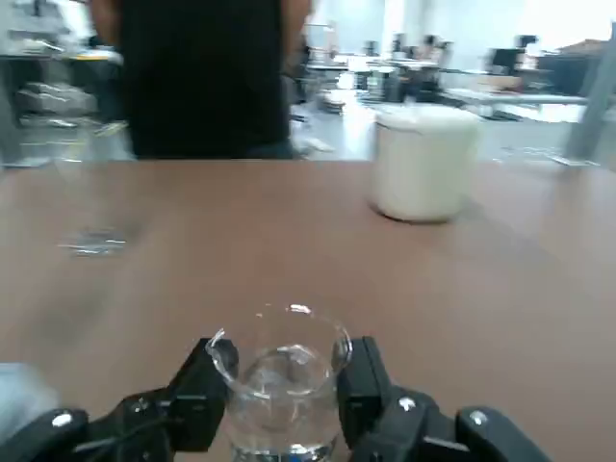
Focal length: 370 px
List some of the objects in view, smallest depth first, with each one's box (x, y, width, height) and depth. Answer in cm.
- white canister: [372, 104, 109, 117]; 45.3 cm
- white desk: [444, 89, 143, 17]; 222.2 cm
- black computer monitor: [488, 48, 36, 28]; 227.5 cm
- white desk: [386, 60, 52, 10]; 515.6 cm
- white desk: [307, 64, 41, 8]; 546.9 cm
- black computer monitor: [365, 40, 13, 17]; 547.7 cm

